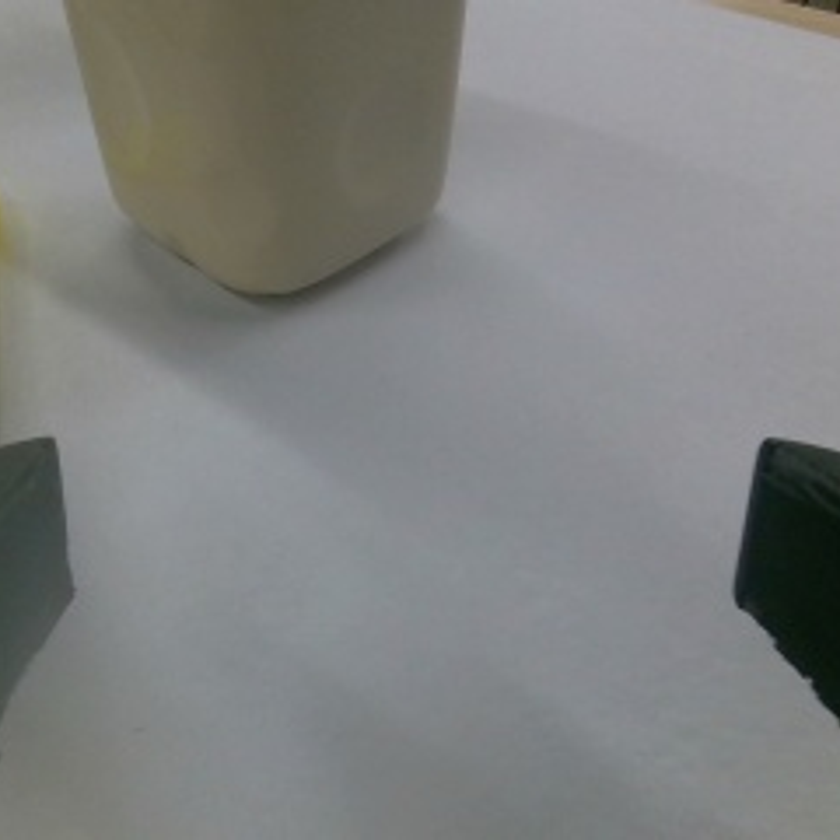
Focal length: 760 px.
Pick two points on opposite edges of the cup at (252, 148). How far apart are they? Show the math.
Physical size ≈ 9.5 cm
Endpoints: (99, 148), (449, 148)
Size in pixels = 449 - 99 = 350 px
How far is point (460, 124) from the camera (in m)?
0.275
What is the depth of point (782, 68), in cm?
30.7
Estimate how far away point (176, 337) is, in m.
0.197
